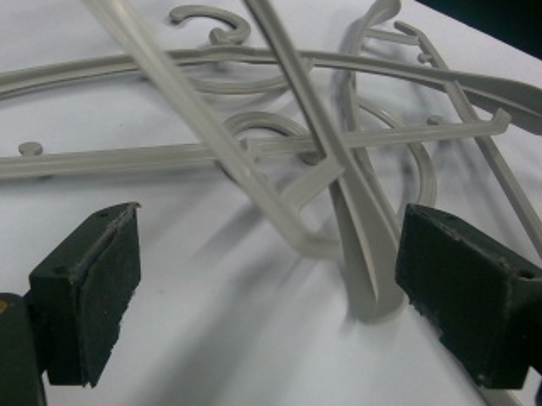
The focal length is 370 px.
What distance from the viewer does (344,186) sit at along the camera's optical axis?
0.176 m

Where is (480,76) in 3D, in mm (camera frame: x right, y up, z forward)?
(149, 91, 277)

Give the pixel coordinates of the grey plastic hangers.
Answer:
(234,153)

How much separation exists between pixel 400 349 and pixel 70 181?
180 mm

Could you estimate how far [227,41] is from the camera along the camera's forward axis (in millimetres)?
291

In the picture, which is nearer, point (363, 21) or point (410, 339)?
point (410, 339)

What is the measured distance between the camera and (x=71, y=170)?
6.93 inches

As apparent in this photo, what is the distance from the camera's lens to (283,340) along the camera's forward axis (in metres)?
0.162

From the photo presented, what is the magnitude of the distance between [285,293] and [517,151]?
9.49 inches

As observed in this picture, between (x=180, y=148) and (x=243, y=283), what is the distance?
8.2cm

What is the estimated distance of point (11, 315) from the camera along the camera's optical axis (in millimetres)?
58

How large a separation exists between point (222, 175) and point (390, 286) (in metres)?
0.105

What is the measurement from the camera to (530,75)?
1.275 feet

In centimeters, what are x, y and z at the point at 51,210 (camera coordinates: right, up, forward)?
(-10.5, -0.4, 16.6)

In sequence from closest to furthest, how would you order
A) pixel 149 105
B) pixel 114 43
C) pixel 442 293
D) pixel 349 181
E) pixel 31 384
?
pixel 31 384 → pixel 442 293 → pixel 349 181 → pixel 149 105 → pixel 114 43

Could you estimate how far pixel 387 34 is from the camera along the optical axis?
1.103ft

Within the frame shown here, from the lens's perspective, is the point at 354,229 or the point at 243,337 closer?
the point at 243,337

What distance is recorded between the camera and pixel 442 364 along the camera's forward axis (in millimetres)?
179
